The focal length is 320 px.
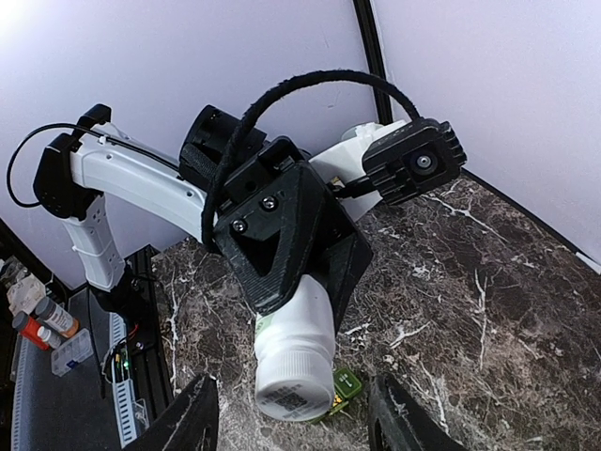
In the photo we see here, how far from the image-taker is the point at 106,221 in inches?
16.43

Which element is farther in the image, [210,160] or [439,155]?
[210,160]

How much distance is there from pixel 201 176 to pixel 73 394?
581 mm

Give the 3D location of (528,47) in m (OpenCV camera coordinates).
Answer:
(0.365, -0.276, 0.350)

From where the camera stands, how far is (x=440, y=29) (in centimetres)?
49.7

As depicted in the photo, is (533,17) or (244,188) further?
(533,17)

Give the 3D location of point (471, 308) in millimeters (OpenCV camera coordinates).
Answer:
(271, 123, 421)

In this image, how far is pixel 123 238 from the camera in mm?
740

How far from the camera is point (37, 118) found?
0.498 m

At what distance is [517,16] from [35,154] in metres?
0.940

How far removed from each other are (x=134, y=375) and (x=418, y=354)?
0.486m

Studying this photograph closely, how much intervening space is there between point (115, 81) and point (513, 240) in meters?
0.814

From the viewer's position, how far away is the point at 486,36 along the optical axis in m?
0.411

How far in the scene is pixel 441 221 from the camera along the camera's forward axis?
0.556 meters

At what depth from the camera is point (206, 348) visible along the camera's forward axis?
1.685 feet

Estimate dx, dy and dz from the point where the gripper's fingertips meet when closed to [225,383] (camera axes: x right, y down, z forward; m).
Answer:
(-0.103, 0.194, 0.362)

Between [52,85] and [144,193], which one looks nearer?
[144,193]

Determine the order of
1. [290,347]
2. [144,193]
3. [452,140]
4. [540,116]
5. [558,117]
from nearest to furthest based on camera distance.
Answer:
[290,347]
[452,140]
[144,193]
[558,117]
[540,116]

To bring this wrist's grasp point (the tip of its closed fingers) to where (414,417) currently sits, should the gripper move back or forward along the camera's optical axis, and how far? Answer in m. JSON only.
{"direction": "back", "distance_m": 0.029}

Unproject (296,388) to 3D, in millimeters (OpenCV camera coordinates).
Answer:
(1, 49, 89)

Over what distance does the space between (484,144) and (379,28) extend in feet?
1.219

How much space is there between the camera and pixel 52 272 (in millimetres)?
688

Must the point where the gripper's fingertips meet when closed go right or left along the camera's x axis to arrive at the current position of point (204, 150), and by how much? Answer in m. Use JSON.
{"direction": "left", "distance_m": 0.070}

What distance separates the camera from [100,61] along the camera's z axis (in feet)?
1.651

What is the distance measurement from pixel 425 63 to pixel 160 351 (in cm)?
79.3

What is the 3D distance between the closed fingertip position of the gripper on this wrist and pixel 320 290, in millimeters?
45

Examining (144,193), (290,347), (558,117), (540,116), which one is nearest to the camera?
(290,347)
